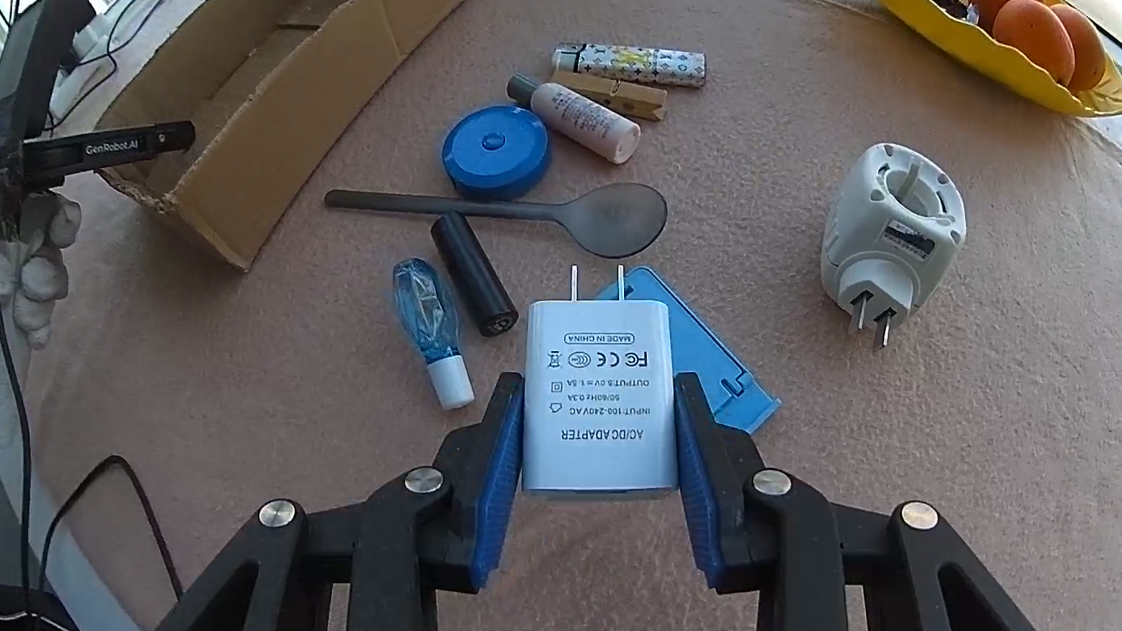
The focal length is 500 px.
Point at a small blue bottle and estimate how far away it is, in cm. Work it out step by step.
Position in the image: (425, 307)
Endpoints: (402, 261), (470, 402)
Span in pixels = sqrt((470 - 402)^2 + (402 - 261)^2) = 157 px
Real span: about 5.5 cm
Depth = focal length * real span / span in pixels = 500 * 5.5 / 157 = 17.5 cm
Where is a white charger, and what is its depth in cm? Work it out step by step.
Position in the image: (601, 376)
Endpoints: (525, 381), (672, 381)
Span in pixels = 672 - 525 = 147 px
Real span: about 3.3 cm
Depth = focal length * real span / span in pixels = 500 * 3.3 / 147 = 11.2 cm
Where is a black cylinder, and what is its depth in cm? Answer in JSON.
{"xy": [483, 296], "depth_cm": 17.9}
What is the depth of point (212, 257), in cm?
20.8
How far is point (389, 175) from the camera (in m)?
0.226
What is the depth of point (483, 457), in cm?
8.6
